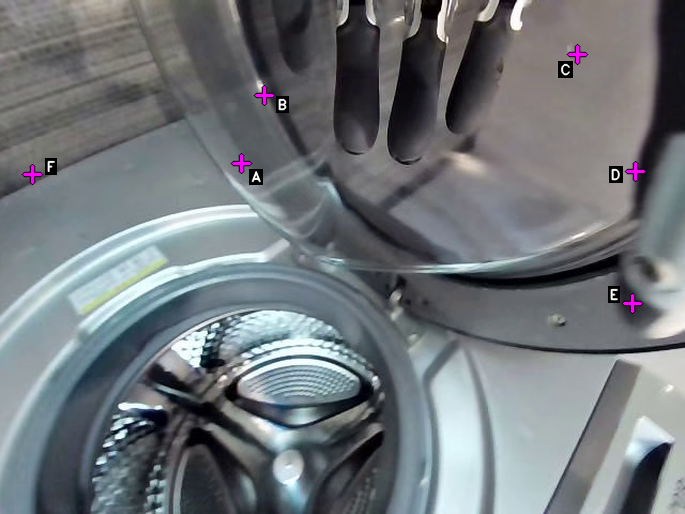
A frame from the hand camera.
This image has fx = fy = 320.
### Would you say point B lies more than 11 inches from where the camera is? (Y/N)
N

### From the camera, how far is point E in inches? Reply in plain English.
In camera coordinates, point E has a depth of 3.2 inches.

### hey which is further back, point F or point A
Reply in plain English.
Between point F and point A, the object deeper in the scene is point F.

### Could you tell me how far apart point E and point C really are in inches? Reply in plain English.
The distance of point E from point C is about 6.0 inches.

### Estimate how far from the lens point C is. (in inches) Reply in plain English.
In this image, the depth of point C is roughly 6.5 inches.

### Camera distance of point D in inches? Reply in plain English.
Point D sits 6.0 inches from the camera.

